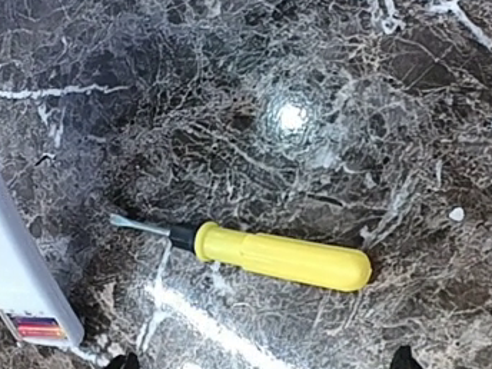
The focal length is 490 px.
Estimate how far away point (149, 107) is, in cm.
28.0
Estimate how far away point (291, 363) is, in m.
0.207
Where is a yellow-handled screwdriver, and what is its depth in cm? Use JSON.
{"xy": [306, 262], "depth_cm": 19.7}
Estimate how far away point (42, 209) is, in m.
0.312
